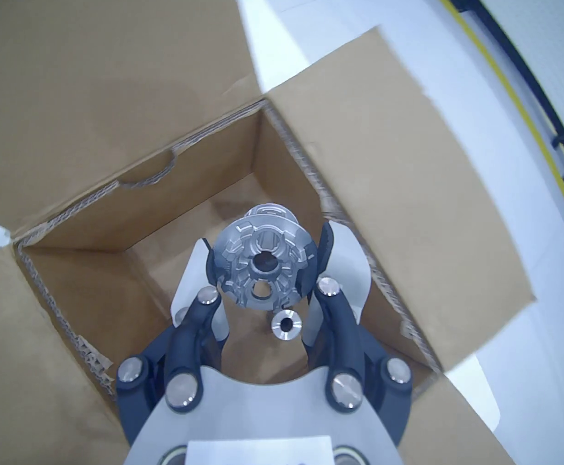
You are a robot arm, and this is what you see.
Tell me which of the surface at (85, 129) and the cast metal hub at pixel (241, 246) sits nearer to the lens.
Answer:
The cast metal hub at pixel (241, 246)
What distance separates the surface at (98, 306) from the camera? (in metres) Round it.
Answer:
~0.20 m
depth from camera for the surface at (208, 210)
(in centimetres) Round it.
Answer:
~32 cm
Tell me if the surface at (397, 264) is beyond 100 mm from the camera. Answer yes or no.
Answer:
Yes
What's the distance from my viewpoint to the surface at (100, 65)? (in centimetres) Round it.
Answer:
~13 cm
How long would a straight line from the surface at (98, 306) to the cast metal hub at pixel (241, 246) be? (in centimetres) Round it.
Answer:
~18 cm
